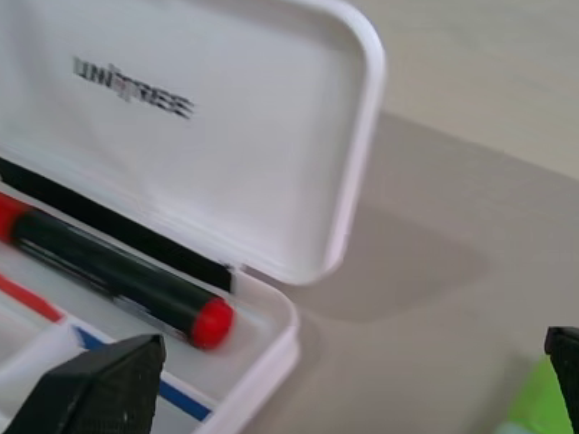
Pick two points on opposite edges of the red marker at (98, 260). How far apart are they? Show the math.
True size: about 1.7 cm
Edges: (86, 285), (107, 243)
Apparent size = sqrt((107 - 86)^2 + (285 - 243)^2) = 47 px
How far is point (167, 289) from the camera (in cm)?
18.4
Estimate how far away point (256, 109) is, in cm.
16.9
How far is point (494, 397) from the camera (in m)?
0.178
